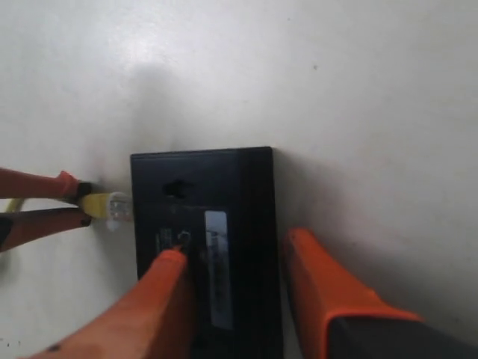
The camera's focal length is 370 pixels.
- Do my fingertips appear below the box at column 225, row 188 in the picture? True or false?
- True
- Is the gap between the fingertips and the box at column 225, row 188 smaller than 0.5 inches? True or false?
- False
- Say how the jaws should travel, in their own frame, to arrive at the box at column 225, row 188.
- Left by 0.2 inches, up by 0.9 inches and forward by 0.5 inches
